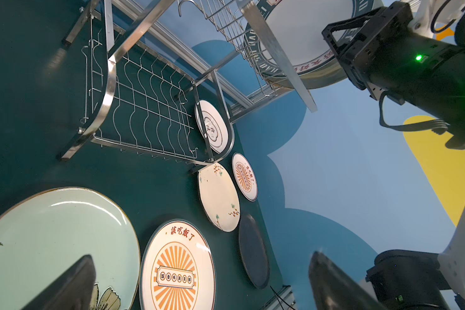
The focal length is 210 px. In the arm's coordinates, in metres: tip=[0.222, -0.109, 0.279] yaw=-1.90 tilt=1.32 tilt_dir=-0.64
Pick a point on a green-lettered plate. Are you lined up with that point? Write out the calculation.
Green-lettered plate: pixel (306, 16)
Spot straight below the gripper: (10, 297)
Offset right in the picture ≈ 0.161 m
Offset up in the picture ≈ 0.373 m
Picture right, in the arm's axes = (cos(yaw), sin(yaw)) = (cos(-1.90), sin(-1.90)) = (-0.323, -0.946)
Picture up, in the arm's axes = (-sin(yaw), cos(yaw)) = (0.946, -0.323)
Move = offset right · picture right + offset up · picture up = 0.161 · (-0.323, -0.946) + 0.373 · (0.946, -0.323) = (0.301, -0.273) m
Goal = tip + move = (0.222, -0.109) + (0.301, -0.273) = (0.523, -0.382) m
Distance to move = √(0.301² + (-0.273)²) = 0.406 m
Lined up (within 0.02 m)? 0.406 ≥ 0.02, so no
